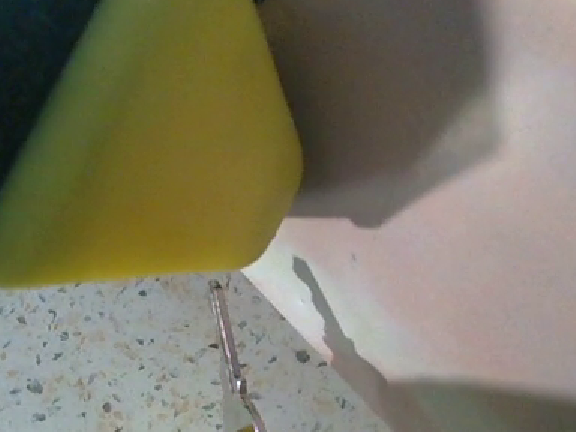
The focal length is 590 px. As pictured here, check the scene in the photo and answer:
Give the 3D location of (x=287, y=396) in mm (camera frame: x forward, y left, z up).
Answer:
(146, 0, -46)

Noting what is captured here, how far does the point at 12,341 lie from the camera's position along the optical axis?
15.4cm

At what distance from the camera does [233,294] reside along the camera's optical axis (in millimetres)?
161

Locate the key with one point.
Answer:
[233,345]

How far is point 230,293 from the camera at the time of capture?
0.529 ft

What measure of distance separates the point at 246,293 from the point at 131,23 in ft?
0.40

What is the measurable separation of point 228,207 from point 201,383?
0.10 m

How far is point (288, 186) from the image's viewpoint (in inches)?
3.01

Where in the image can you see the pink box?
(542, 188)

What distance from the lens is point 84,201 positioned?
45mm

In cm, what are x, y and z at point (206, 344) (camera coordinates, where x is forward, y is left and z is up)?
(15.3, 2.2, -3.4)

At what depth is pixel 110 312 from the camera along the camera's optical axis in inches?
6.23

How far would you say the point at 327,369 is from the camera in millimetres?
150

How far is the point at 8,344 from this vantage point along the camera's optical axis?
15.4 cm

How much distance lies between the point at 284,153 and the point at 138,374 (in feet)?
0.33
